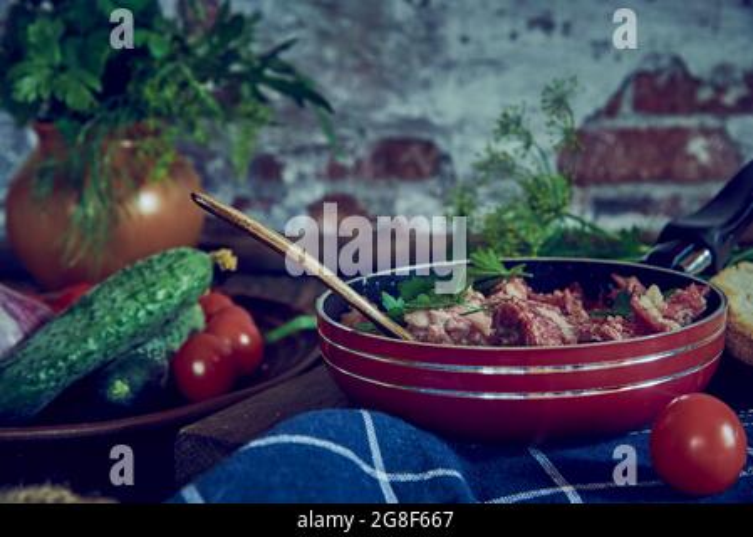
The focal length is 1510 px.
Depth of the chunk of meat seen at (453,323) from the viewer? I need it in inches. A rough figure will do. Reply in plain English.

Along the camera's viewing axis, the chunk of meat seen at (453,323) is 29 inches out.

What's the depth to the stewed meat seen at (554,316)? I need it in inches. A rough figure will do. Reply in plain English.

The depth of the stewed meat seen at (554,316) is 30 inches.

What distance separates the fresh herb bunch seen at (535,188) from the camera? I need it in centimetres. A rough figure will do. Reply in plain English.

In this image, the depth of the fresh herb bunch seen at (535,188) is roughly 98 centimetres.

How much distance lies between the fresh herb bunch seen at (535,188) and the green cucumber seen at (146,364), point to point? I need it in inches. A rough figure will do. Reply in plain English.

Between the fresh herb bunch seen at (535,188) and the green cucumber seen at (146,364), the distance is 11 inches.

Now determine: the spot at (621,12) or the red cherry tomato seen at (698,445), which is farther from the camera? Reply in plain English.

Between the spot at (621,12) and the red cherry tomato seen at (698,445), the one lying at greater depth is the spot at (621,12).

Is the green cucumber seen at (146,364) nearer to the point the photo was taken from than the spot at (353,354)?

No.

